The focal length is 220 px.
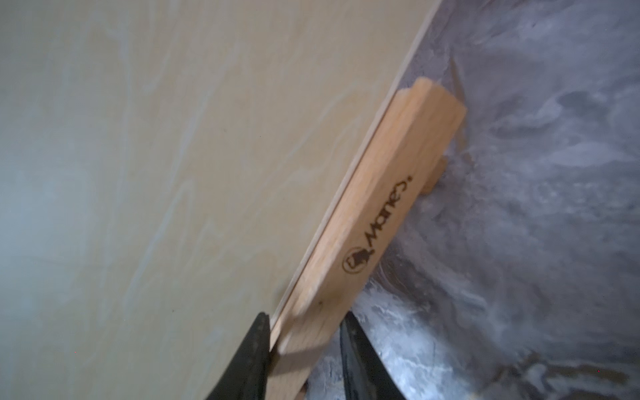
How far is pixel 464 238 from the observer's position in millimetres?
101

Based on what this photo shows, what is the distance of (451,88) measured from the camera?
0.114 m

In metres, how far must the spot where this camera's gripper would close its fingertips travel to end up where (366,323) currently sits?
0.049

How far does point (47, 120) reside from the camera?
7.8 cm

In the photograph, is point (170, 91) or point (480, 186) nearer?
point (170, 91)

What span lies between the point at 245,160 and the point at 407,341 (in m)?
0.112

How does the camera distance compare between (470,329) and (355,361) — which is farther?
(470,329)

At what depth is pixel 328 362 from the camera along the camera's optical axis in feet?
0.459

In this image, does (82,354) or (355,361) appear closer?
(355,361)

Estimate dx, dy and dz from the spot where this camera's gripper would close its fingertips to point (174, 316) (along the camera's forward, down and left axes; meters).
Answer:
(0.012, 0.002, 0.064)

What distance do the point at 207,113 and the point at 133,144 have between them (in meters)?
0.029

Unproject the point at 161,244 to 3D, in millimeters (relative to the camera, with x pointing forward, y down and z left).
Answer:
(94, 18, 62)

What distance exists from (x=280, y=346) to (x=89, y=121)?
10.1 cm

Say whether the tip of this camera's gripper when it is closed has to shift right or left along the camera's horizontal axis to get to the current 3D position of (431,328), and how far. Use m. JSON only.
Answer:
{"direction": "right", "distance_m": 0.058}

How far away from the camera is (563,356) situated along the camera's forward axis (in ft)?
0.250

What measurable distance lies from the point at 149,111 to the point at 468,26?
15.1 cm

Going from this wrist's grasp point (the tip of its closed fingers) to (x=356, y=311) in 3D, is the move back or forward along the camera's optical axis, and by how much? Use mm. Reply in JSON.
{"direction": "forward", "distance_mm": 37}

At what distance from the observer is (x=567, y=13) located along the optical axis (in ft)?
0.291

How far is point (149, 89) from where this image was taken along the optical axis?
0.252ft

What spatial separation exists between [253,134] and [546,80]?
0.119 metres

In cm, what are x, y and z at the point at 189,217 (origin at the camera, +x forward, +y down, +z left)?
(9.2, 0.8, 4.8)

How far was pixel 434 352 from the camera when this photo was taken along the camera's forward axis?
10.2cm

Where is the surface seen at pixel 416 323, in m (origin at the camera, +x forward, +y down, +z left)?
(0.109, 0.057, -0.053)

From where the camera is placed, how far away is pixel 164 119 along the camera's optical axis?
0.080 m

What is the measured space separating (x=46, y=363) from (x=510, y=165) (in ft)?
0.732
